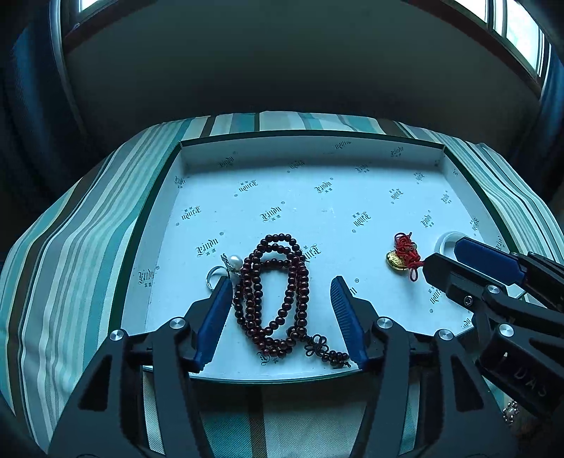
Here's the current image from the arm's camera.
For this image, determine the depth of point (135,281). Round it. Tell me briefly. Depth: 12 centimeters.
Which lies at the greater depth: point (241,78) or point (353,223)? Tell me briefly. That's point (241,78).
Tell me the distance between the camera and point (243,50). Round it. Tell me briefly. It's about 39 centimeters away.
What's the camera's distance to point (210,275)? Round it. Tell me briefly. 15 centimeters or so.
Range to point (332,168)? Round it. Tell me briefly. Depth: 22 centimeters.
Tell me the distance from the viewpoint to point (313,413). Round it. Tell me briefly. Depth: 9 centimeters.
Length of the straight line joining point (210,275) and point (135,281)? Round it. Tell me briefly. Approximately 6 centimeters.
Report the point-to-point distance between point (353,223) and point (313,413). Round it. Tell me briefly. I'd say 15 centimeters.
